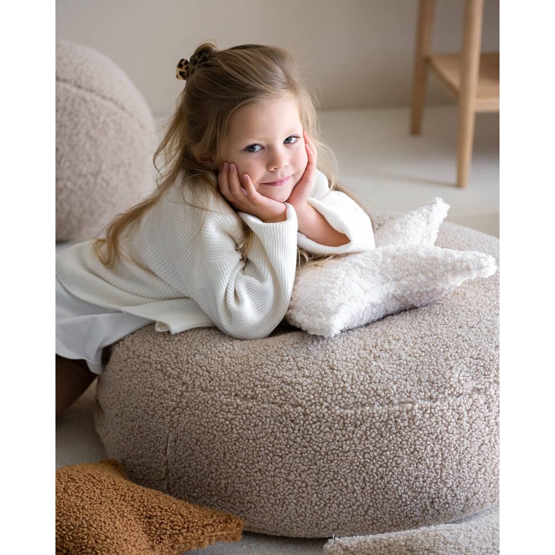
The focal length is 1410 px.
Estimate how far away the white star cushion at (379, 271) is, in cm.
211.8
